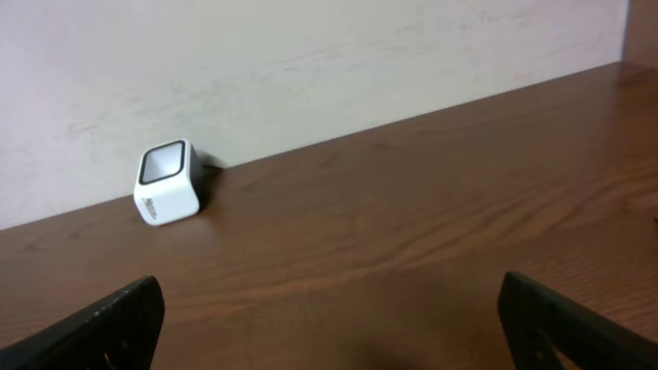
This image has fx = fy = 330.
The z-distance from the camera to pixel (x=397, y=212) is 39 centimetres.
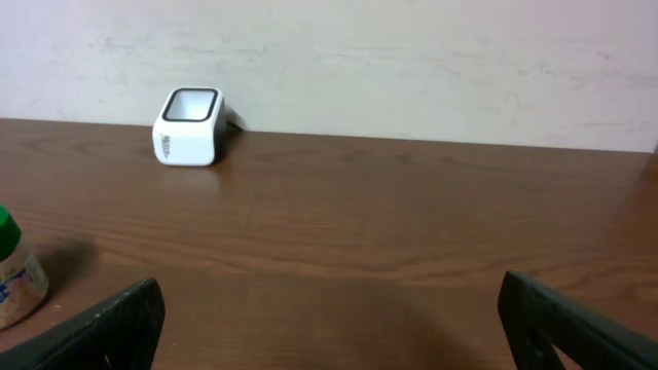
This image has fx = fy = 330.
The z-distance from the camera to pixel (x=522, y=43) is 51 centimetres.
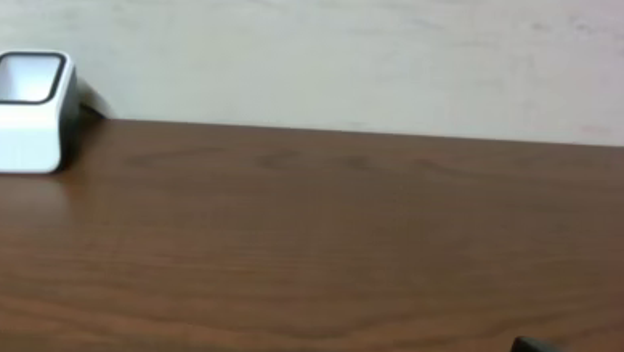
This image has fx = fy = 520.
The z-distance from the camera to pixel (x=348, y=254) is 40 centimetres.
